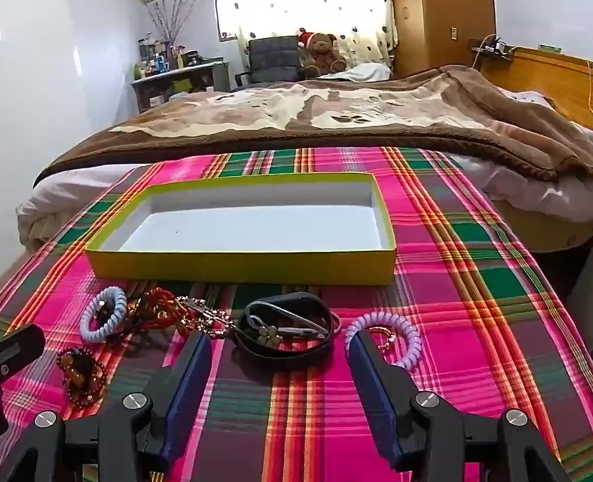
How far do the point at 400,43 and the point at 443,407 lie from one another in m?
2.779

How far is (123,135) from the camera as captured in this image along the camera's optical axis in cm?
85.5

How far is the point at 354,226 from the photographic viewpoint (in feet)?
1.048

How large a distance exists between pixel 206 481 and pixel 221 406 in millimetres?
49

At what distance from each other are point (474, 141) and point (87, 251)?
730mm

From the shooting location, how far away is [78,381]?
16.0 cm

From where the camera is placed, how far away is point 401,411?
70 millimetres

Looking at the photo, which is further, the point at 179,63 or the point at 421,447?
the point at 179,63

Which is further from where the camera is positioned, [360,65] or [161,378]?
[360,65]

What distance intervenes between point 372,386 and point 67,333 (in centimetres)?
25.6

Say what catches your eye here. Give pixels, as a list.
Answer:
- black strap bracelet [286,331]
- brown bead bracelet [81,375]
- lilac coil bracelet [384,333]

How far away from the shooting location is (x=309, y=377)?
0.180 meters

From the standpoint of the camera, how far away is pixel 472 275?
24.7 cm

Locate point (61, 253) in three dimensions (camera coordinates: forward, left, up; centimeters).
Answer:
(31.7, 29.1, -1.2)

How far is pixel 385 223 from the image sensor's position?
270mm

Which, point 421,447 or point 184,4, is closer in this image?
point 421,447

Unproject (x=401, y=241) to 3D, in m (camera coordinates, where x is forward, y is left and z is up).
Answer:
(0.294, -0.101, 0.000)

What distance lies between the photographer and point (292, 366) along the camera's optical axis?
181 mm
